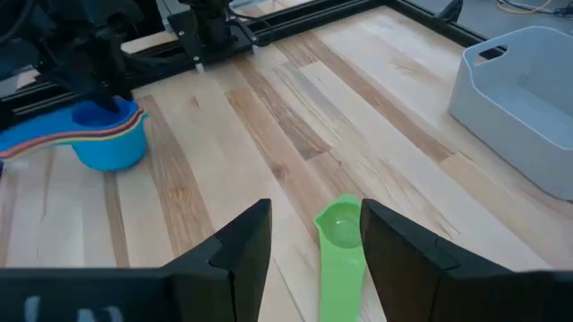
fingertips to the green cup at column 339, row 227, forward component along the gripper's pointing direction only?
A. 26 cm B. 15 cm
B. 15 cm
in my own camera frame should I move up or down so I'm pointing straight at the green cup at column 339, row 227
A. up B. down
B. down
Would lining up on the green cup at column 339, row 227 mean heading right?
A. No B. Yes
B. Yes
